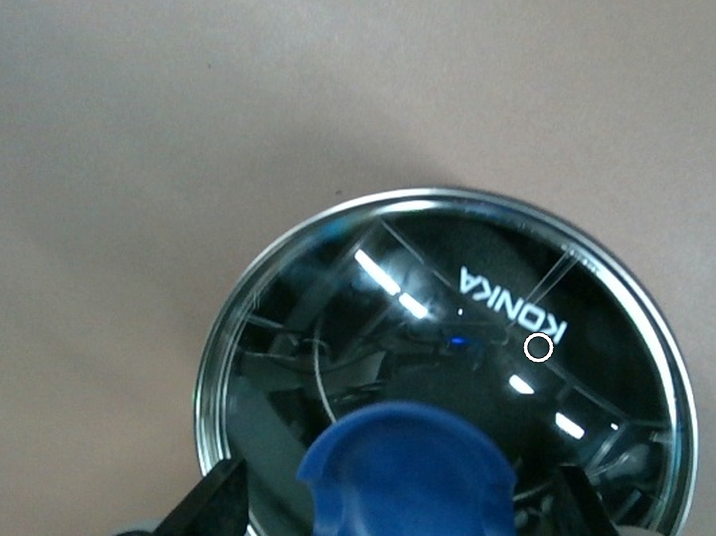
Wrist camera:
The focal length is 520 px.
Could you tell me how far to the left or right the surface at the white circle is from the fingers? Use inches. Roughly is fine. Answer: Should be 2 in right.
